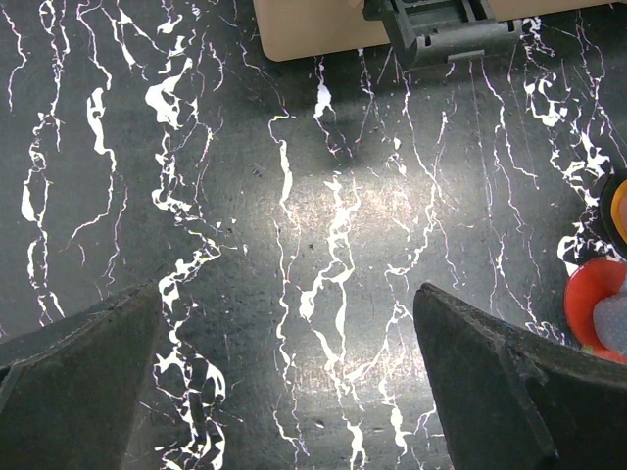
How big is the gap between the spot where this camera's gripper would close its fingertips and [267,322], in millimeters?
181

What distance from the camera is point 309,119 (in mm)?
338

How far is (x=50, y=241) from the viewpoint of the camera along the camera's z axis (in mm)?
309

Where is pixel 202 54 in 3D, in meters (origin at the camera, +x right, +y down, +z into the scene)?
(-0.089, -0.144, 0.333)

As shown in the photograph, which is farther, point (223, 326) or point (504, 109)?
point (504, 109)

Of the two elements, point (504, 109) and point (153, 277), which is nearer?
point (153, 277)

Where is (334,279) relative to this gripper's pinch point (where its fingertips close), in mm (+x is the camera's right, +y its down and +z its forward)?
(26, 15, 181)

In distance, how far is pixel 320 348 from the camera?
32.4 cm

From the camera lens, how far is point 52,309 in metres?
0.305

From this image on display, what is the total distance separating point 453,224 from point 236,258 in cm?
17.3

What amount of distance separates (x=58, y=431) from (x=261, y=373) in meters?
0.245

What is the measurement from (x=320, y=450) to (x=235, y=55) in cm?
31.5

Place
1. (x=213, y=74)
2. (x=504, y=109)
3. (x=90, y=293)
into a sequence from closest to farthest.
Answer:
(x=90, y=293) < (x=213, y=74) < (x=504, y=109)

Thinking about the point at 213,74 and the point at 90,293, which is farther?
the point at 213,74

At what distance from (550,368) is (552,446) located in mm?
13

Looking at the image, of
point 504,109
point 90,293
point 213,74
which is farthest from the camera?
point 504,109

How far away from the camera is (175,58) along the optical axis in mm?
331

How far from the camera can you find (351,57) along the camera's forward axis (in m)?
0.346

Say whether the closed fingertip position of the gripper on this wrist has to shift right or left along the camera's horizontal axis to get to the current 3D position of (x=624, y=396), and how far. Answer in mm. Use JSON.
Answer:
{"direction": "right", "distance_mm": 51}

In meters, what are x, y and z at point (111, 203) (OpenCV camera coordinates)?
(-0.155, -0.024, 0.316)

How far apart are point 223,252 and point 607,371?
27.5cm

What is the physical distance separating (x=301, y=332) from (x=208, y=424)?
0.319 ft

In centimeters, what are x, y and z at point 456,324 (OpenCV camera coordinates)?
(3.8, 2.4, 11.5)

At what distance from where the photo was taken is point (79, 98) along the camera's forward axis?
320 mm

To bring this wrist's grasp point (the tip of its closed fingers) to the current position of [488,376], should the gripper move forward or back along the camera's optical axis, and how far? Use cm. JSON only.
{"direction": "back", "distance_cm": 5.3}

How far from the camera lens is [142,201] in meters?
0.319

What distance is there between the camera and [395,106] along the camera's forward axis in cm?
34.7
